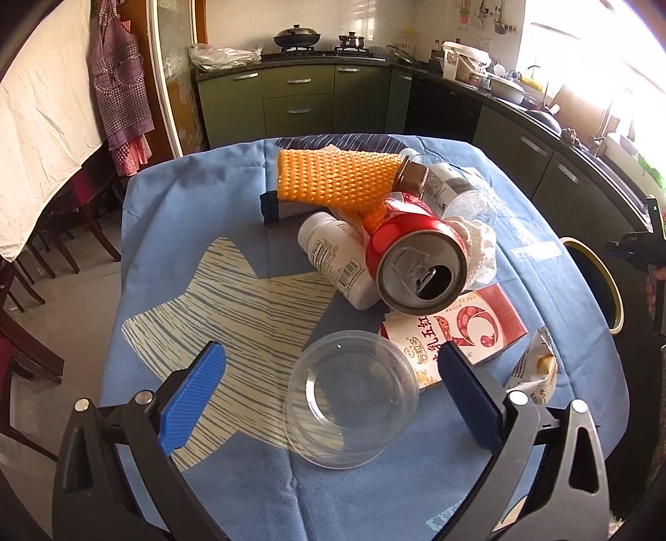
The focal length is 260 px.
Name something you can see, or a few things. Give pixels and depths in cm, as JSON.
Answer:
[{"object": "white bottle", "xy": [337, 258], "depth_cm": 19.1}]

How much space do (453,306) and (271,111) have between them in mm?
1723

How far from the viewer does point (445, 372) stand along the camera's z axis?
99 millimetres

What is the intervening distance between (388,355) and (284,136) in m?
1.815

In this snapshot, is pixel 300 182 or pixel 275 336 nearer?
pixel 275 336

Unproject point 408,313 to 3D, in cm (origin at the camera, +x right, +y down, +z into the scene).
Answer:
(4.8, 2.5, 15.1)

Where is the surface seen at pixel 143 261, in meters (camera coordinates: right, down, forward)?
(-0.215, -0.012, 0.237)

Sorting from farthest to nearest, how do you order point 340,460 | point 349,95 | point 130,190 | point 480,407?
point 349,95 → point 130,190 → point 340,460 → point 480,407

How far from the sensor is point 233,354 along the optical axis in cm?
18.3

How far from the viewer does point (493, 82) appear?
83.6 cm

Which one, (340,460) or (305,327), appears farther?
(305,327)

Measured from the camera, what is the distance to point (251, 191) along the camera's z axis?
311mm

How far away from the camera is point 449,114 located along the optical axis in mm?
1001

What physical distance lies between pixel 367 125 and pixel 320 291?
1.833 m

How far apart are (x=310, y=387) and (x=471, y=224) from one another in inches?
7.67

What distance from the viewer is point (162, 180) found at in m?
0.329

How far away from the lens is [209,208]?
292mm

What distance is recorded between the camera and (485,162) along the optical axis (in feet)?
1.266
